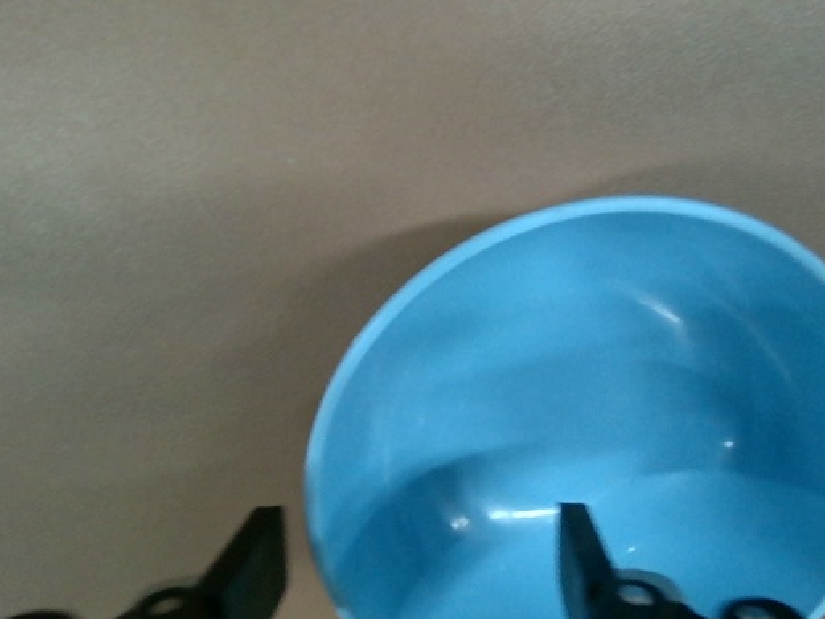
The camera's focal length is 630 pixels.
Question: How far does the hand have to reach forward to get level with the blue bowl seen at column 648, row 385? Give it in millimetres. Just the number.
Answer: 19

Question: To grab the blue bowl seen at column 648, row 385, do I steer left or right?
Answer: right

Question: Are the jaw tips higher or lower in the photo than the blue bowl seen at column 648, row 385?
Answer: lower

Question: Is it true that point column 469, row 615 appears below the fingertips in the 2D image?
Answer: yes

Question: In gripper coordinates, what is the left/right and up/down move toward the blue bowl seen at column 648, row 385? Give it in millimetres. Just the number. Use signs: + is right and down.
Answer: 64, -35

